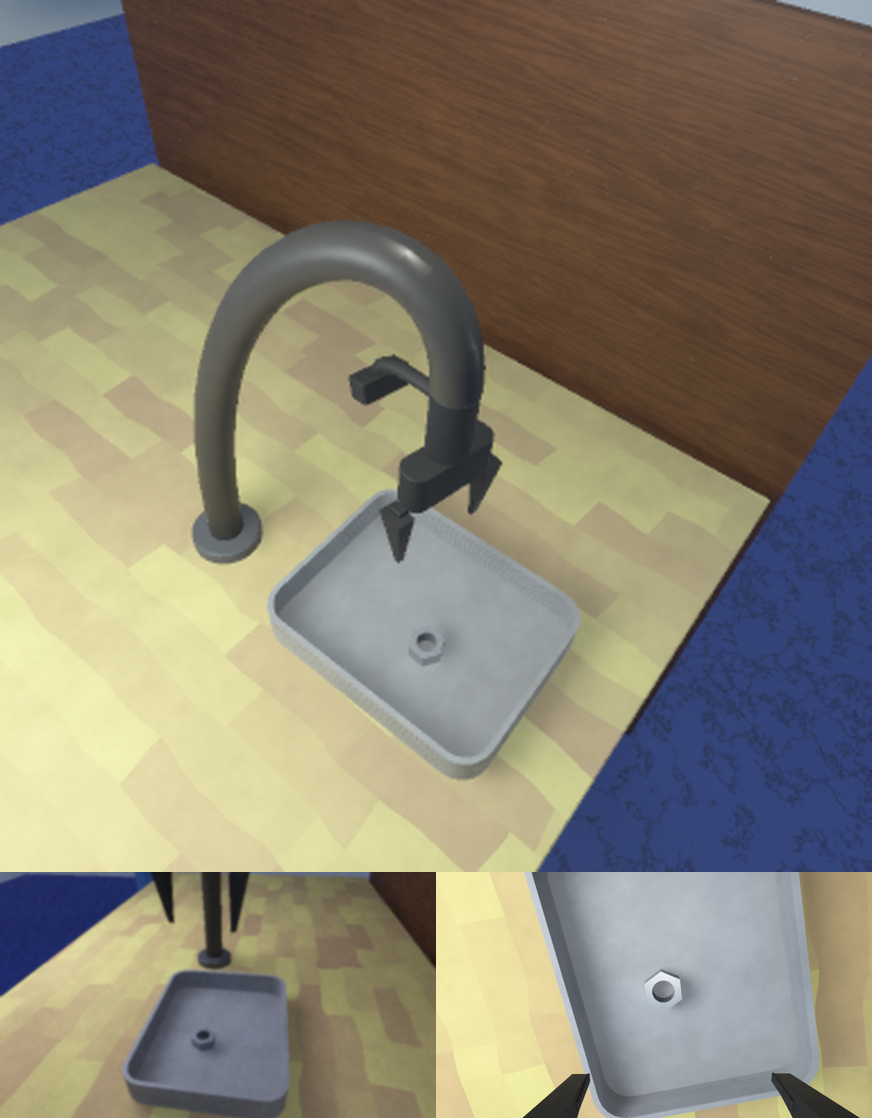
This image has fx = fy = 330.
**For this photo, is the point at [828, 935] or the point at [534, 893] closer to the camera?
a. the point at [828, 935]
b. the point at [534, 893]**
b

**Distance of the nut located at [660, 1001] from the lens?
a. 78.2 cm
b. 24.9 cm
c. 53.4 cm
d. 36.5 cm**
d

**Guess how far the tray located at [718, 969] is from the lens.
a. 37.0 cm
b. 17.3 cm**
a

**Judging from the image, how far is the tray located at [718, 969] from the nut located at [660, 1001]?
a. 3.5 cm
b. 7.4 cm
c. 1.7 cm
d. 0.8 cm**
b

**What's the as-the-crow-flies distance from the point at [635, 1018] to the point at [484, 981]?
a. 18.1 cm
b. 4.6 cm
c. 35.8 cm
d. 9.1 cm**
a

